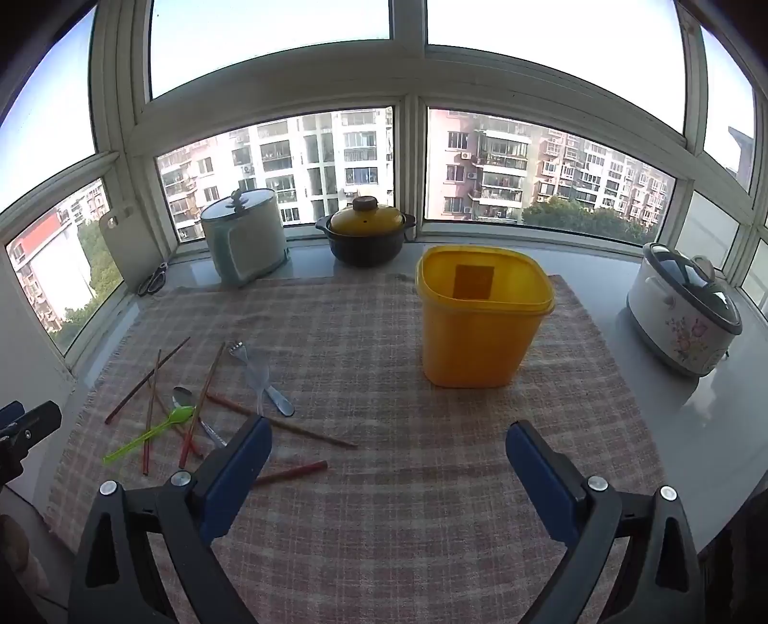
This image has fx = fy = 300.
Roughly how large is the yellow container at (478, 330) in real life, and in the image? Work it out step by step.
Actual size ~ 17.2 cm
Opposite edges: (485, 246), (485, 387)
Size in pixels = 387 - 246 = 141 px
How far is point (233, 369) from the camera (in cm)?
38.6
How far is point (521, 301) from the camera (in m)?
0.34
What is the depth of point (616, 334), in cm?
41.9
